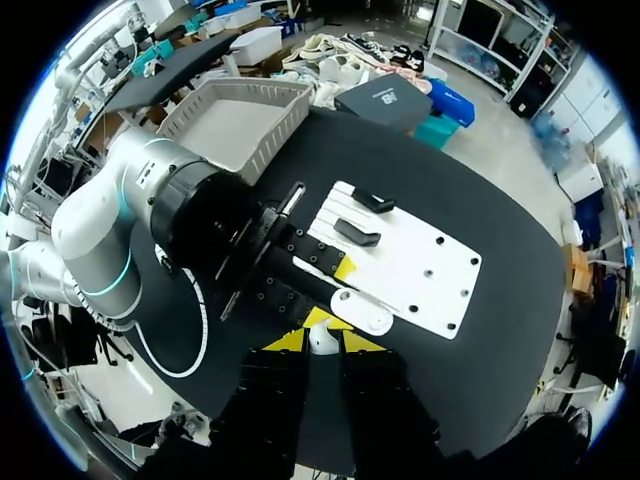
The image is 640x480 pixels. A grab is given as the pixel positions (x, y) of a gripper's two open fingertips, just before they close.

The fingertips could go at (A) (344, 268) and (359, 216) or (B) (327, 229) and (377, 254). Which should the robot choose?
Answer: B

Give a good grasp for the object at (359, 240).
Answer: [[349, 249], [360, 225]]

